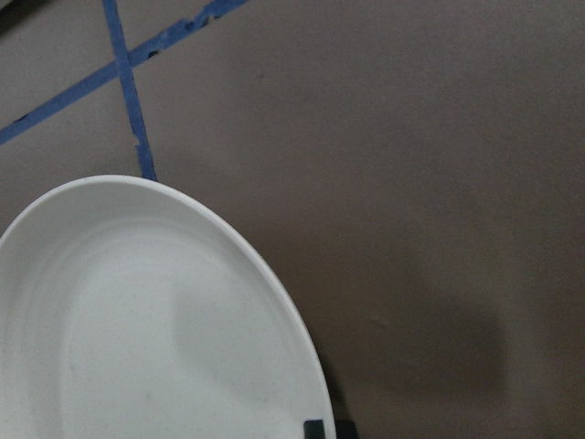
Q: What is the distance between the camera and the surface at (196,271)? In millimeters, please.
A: 199 millimeters
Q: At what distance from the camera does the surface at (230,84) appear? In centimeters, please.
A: 20.9 centimeters
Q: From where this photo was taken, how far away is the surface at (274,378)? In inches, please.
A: 7.3 inches
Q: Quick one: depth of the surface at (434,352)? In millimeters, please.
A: 172 millimeters
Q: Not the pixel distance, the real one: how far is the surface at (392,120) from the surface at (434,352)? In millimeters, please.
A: 97 millimeters
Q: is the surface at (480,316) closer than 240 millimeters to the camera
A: yep
